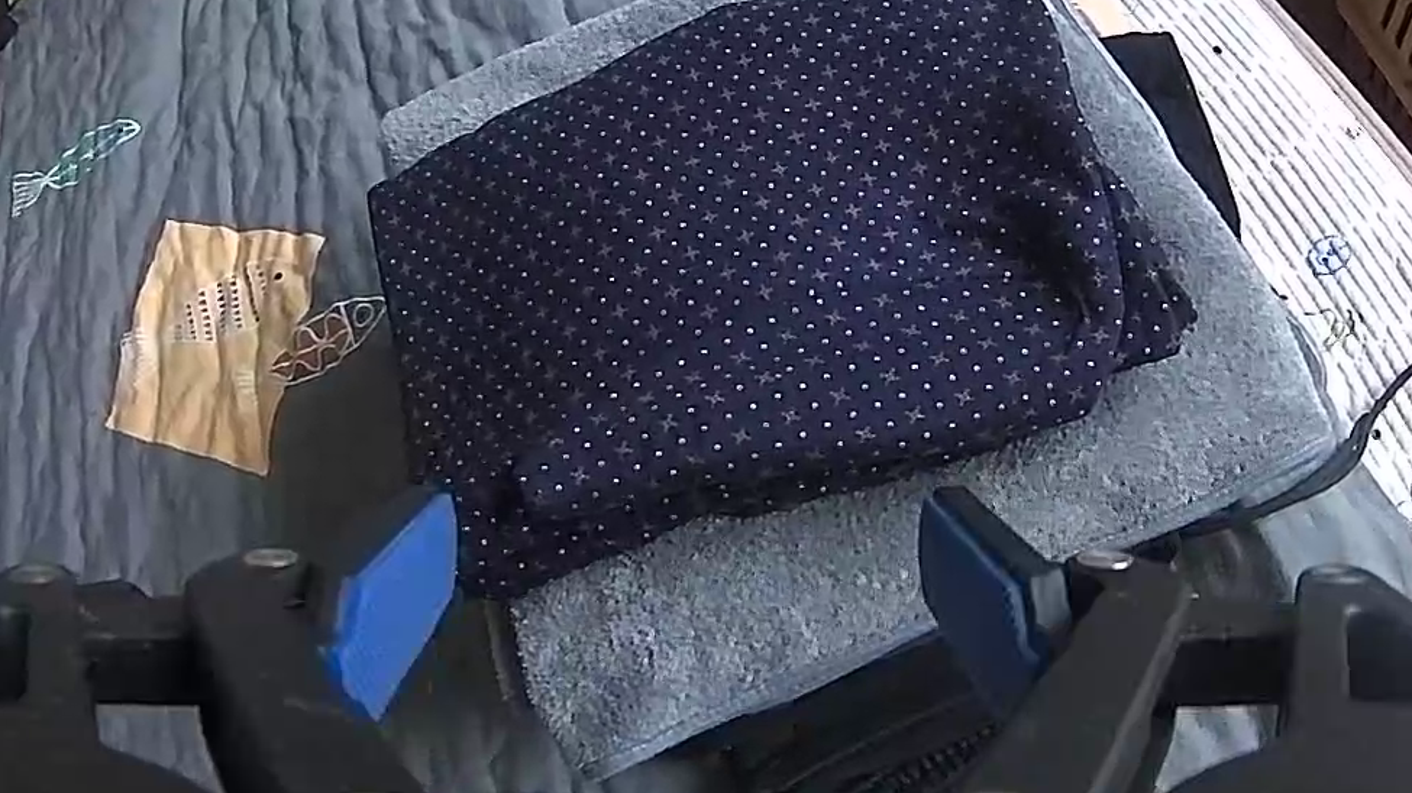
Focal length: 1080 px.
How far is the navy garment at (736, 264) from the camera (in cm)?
43.2
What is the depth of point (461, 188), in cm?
46.4
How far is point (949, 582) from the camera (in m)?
0.12
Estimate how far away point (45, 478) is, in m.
0.69
